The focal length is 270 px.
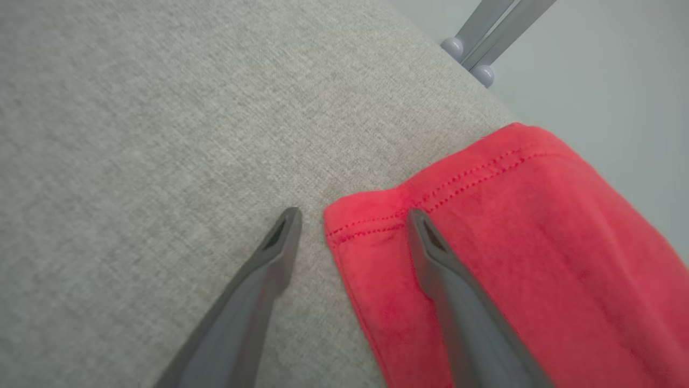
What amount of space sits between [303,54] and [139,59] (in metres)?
0.070

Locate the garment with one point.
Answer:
(511, 242)

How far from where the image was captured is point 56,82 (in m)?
0.088

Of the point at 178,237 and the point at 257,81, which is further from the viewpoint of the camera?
the point at 257,81

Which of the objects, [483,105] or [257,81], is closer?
[257,81]

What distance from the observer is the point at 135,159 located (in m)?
0.089

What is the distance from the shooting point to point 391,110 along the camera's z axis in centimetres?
14.1

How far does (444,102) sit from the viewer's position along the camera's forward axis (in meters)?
0.161

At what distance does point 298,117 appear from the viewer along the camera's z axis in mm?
118

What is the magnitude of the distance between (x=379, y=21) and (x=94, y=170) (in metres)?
0.168

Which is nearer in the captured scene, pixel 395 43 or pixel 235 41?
pixel 235 41

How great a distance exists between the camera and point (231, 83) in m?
0.112

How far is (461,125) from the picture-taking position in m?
0.157

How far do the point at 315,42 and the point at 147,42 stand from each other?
75 mm

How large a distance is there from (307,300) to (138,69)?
0.109 meters

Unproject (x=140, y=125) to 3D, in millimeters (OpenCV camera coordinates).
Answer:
(-73, -24, 93)

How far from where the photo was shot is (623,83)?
1.098ft

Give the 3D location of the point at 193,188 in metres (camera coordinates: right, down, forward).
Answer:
(-0.053, -0.001, 0.092)
